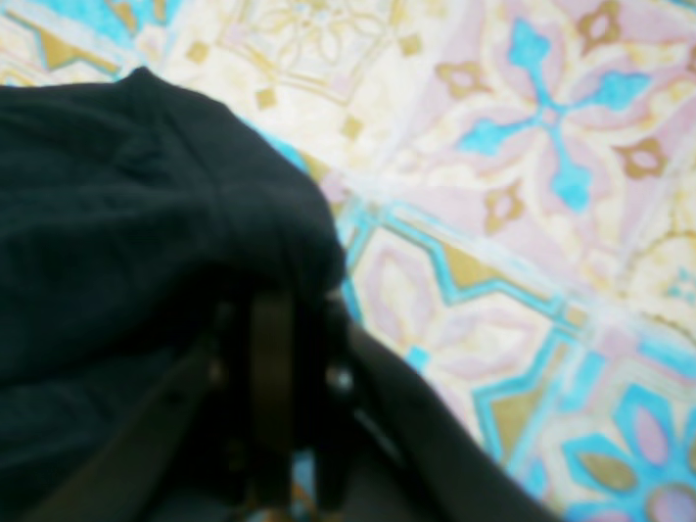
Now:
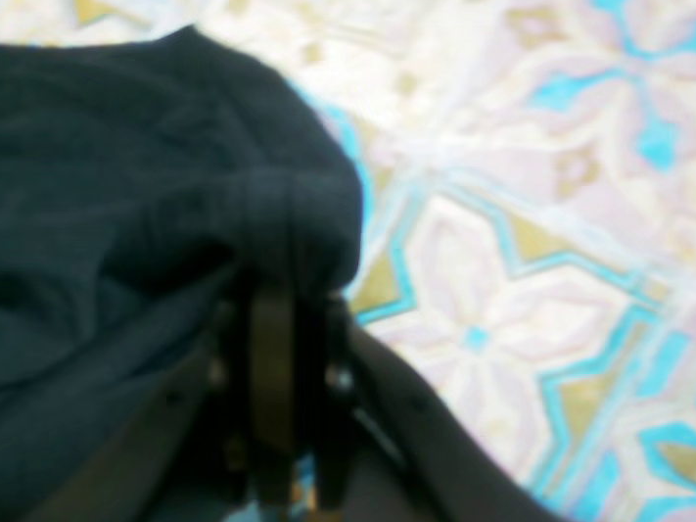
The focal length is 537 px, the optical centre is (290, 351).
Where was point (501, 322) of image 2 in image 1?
[440, 343]
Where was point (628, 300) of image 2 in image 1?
[551, 324]
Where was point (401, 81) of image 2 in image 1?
[347, 125]
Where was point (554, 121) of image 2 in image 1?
[483, 164]
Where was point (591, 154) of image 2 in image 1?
[515, 193]
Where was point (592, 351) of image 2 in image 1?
[521, 370]
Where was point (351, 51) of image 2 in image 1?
[303, 97]
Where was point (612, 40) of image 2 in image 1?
[530, 93]
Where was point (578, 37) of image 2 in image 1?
[500, 90]
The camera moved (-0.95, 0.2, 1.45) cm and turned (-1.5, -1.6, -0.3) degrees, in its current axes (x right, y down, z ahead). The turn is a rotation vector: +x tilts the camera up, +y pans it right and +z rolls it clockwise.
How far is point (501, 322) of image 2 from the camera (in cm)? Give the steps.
Match in image 1: (440, 343)
Lens distortion: small
Without the rotation = (440, 343) rotated by (1.5, 1.6, 0.3) degrees = (456, 330)
Parallax in x = 456 − 501 = -45 px
Pixels from centre = 456 − 290 = 166 px
Depth = (focal length × move right − pixels from centre × move ahead) / parallax = (537 × (-0.95) − 166 × 1.45) / (-45) = (-510.15 − 240.7) / (-45) = -750.85 / (-45) = 16.7 cm
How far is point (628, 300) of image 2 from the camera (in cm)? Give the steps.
Match in image 1: (551, 324)
Lens distortion: small
Without the rotation = (551, 324) rotated by (1.5, 1.6, 0.3) degrees = (570, 311)
Parallax in x = 570 − 628 = -58 px
Pixels from centre = 570 − 290 = 280 px
Depth = (focal length × move right − pixels from centre × move ahead) / parallax = (537 × (-0.95) − 280 × 1.45) / (-58) = (-510.15 − 406) / (-58) = -916.15 / (-58) = 15.8 cm
